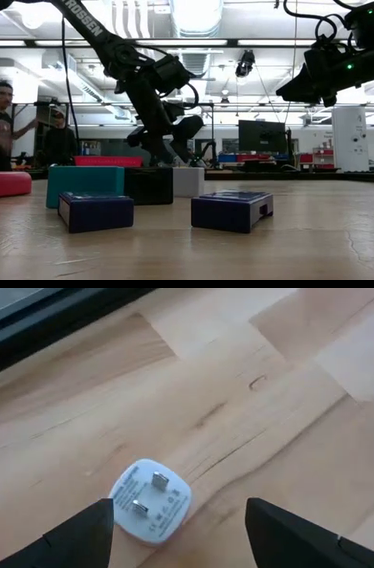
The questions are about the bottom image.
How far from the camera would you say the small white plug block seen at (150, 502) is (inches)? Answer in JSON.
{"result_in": 4.7}
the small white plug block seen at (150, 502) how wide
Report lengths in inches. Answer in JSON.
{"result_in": 1.2}
